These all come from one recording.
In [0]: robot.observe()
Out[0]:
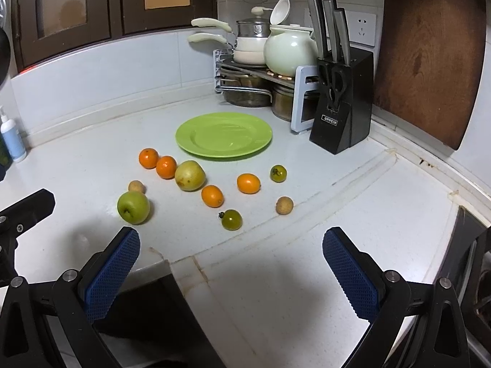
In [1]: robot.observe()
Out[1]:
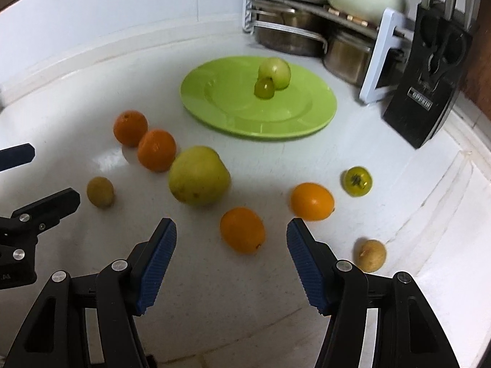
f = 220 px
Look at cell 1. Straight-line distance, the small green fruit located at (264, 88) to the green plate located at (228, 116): 7.1 centimetres.
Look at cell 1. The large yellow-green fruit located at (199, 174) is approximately 4.7 centimetres in width.
